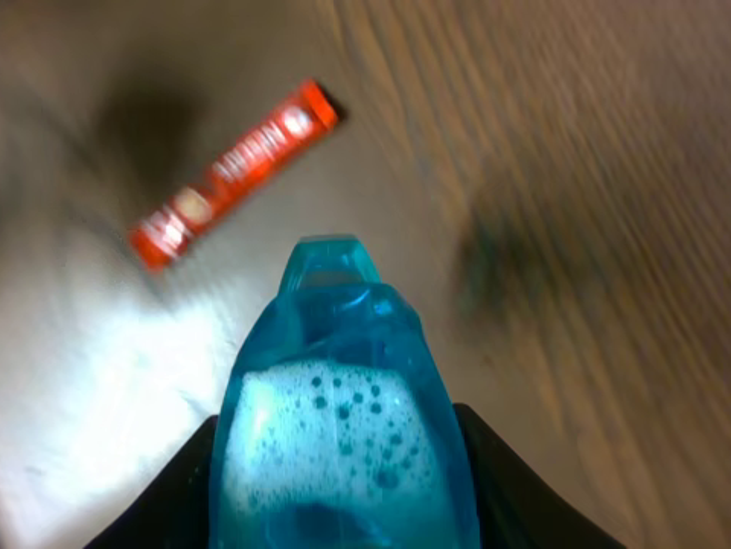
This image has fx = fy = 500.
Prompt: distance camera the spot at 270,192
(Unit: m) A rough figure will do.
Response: The depth is 0.31m.

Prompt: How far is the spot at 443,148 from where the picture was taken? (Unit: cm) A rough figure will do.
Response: 30cm from the camera.

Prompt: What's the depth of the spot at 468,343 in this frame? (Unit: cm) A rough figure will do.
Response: Somewhere near 30cm.

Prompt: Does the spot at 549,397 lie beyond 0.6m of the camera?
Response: no

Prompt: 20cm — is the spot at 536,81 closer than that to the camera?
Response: no

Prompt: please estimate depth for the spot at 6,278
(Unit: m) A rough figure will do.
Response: It's about 0.33m away.

